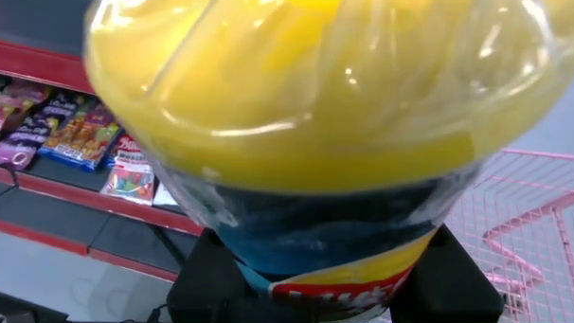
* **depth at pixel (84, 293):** 102.3 cm
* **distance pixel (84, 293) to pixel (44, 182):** 48.6 cm
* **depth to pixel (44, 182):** 74.0 cm
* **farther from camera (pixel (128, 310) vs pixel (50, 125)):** pixel (128, 310)
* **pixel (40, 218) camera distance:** 109.1 cm
